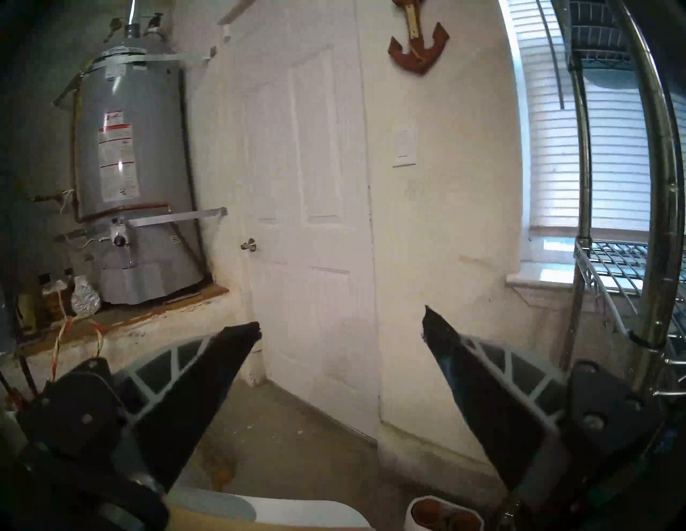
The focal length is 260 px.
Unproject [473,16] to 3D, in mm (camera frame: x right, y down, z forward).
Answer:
(319, -579, 490)

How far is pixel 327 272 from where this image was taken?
1.031 meters

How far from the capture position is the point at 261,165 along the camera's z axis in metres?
1.168

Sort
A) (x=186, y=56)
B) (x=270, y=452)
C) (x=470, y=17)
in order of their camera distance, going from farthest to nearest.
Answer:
(x=186, y=56)
(x=270, y=452)
(x=470, y=17)

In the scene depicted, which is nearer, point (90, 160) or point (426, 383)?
point (426, 383)

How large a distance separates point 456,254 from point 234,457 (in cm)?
123.7

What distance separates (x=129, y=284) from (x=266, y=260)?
27.35 inches

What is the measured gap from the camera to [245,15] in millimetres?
1031

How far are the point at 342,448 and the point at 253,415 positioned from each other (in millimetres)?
516

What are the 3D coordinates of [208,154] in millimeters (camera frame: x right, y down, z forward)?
(-742, -600, 1397)

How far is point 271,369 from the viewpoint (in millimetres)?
1504

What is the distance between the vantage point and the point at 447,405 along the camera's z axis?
0.761m

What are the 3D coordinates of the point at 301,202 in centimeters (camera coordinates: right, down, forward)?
(-15.4, -23.6, 105.2)

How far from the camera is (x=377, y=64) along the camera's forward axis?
26.78 inches

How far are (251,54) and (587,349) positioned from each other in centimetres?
160.3

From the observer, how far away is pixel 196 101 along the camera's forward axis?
1390 millimetres

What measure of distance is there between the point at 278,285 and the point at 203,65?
4.284 feet

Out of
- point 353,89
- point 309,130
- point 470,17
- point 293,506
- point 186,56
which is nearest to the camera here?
point 293,506

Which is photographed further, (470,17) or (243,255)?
(243,255)

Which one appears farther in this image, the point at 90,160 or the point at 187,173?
the point at 187,173

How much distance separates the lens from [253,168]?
1207mm

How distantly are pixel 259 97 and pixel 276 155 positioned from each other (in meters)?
0.286

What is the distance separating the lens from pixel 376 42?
66.3cm
